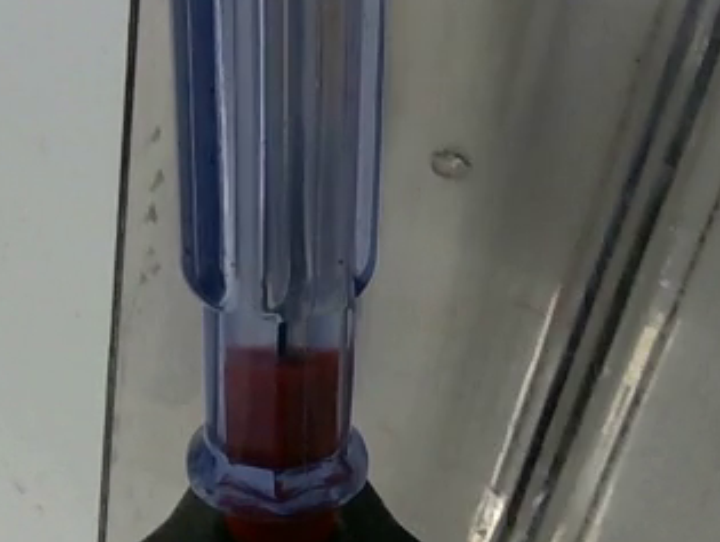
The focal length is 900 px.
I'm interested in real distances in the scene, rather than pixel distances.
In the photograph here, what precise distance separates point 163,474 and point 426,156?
0.085 m

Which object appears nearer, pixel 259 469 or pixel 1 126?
pixel 259 469

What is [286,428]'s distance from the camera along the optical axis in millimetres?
103

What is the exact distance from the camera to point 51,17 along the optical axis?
8.52 inches

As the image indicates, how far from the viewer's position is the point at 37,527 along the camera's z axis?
0.282m

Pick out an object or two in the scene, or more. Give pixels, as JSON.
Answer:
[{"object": "blue-and-red clear-handled screwdriver", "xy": [275, 129]}]

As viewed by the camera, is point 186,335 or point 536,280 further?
point 536,280

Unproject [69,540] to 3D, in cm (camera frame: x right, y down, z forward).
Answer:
(-9.4, 8.7, 27.8)

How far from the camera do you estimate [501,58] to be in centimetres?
17.7

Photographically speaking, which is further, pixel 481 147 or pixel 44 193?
pixel 44 193

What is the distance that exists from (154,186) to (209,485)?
71 mm

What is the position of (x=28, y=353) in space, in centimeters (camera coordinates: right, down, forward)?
(-9.8, 2.4, 25.7)

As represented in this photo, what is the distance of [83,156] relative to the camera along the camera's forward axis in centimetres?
22.6

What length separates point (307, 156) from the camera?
0.094 m

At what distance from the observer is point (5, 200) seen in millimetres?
241

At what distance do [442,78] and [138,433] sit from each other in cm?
9.4

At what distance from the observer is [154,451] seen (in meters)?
0.180

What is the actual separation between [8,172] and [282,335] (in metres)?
0.166
